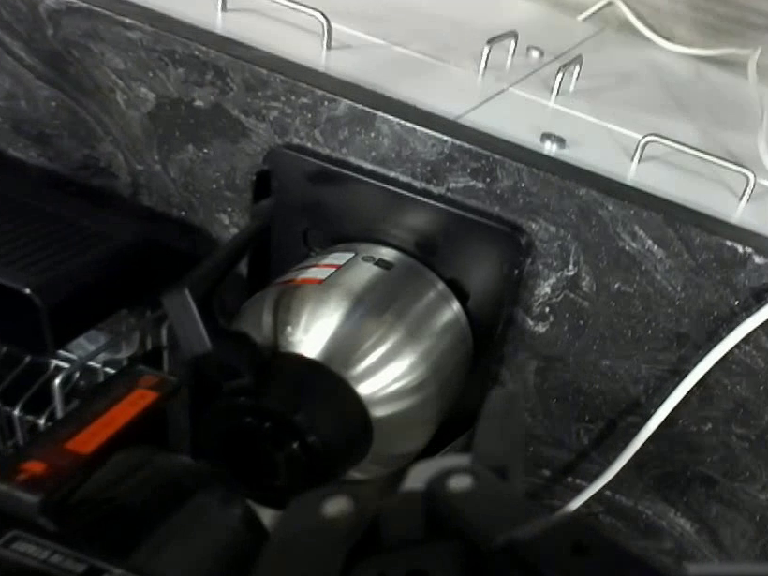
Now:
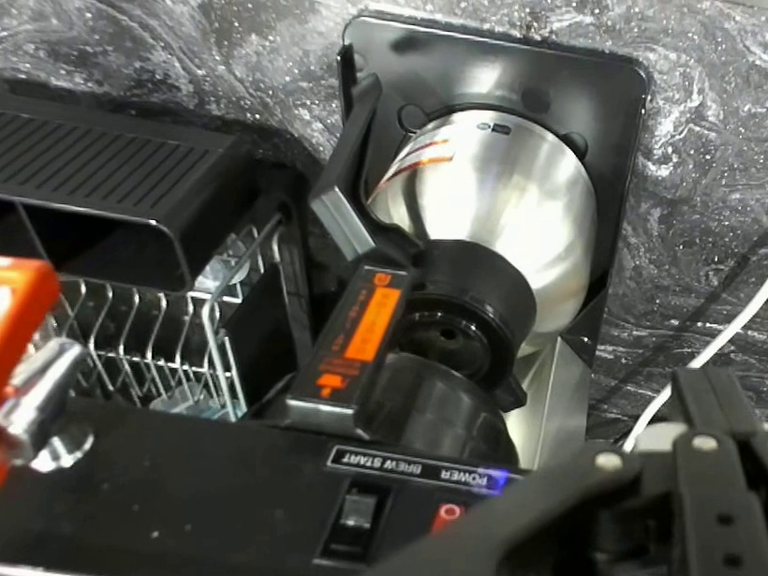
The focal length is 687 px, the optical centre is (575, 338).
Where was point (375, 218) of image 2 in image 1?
[223, 324]
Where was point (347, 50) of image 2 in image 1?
[265, 173]
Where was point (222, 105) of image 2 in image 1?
[153, 198]
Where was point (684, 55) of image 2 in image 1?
[562, 230]
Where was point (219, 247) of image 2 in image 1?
[104, 321]
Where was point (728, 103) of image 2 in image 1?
[600, 278]
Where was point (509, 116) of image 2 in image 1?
[399, 254]
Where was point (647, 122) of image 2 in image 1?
[527, 281]
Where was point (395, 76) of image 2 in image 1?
[306, 202]
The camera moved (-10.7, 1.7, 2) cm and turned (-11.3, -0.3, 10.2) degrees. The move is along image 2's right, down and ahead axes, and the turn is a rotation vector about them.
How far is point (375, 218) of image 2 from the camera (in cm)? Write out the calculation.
In image 1: (223, 324)
Lens distortion: small
With the camera's turn undone = (223, 324) rotated by (11.3, 0.3, -10.2) degrees = (213, 251)
Shift in x = 213 − 375 = -162 px
Pixels from centre = 213 − 575 = -362 px
Depth = (focal length × move right − pixels from centre × move ahead) ÷ shift = (687 × (-10.7) − (-362) × 2) ÷ (-162) = (-7350.9 − (-724)) ÷ (-162) = -6626.9 ÷ (-162) = 40.9 cm
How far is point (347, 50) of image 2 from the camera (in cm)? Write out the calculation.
In image 1: (265, 173)
Lens distortion: small
With the camera's turn undone = (265, 173) rotated by (11.3, 0.3, -10.2) degrees = (212, 85)
Shift in x = 212 − 347 = -135 px
Pixels from centre = 212 − 575 = -363 px
Depth = (focal length × move right − pixels from centre × move ahead) ÷ shift = (687 × (-10.7) − (-363) × 2) ÷ (-135) = (-7350.9 − (-726)) ÷ (-135) = -6624.9 ÷ (-135) = 49.1 cm
